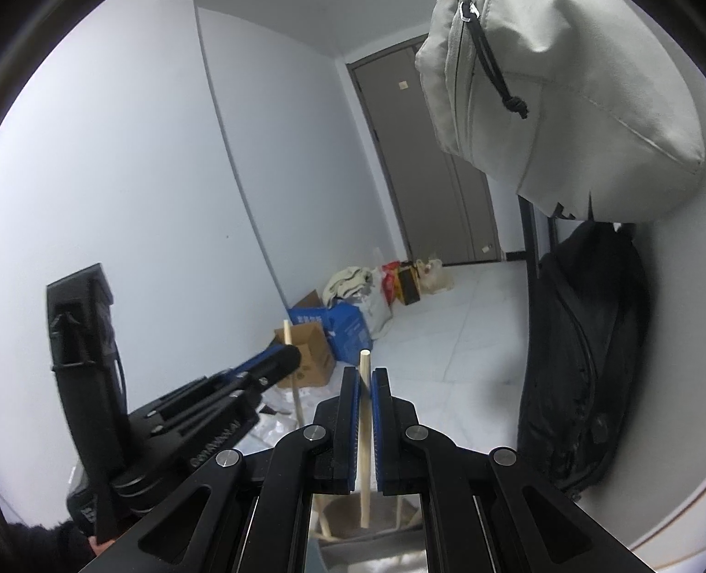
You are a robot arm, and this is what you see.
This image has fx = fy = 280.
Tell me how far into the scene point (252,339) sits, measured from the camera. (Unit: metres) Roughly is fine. 1.22 m.
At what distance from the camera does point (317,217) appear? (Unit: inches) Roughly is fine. 66 in.
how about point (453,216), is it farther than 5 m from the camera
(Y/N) N.
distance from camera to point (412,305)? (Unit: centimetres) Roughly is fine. 188 cm.
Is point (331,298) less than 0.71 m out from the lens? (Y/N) N.
